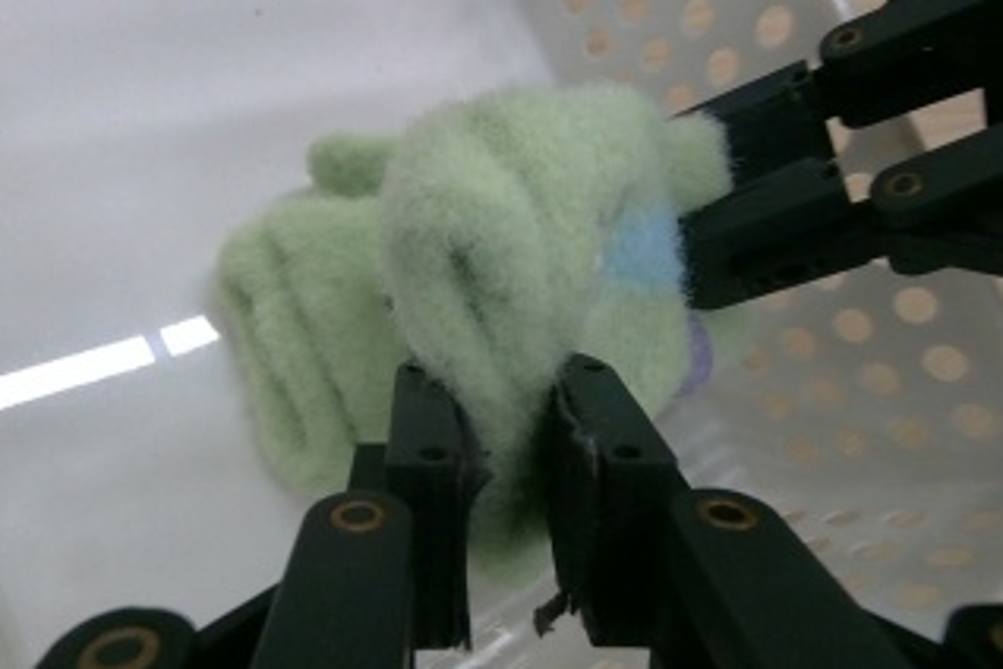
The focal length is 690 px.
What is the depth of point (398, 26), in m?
0.201
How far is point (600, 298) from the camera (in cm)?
11.3
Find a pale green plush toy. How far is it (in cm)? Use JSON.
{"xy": [471, 254], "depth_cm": 8.6}
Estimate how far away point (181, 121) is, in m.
0.165
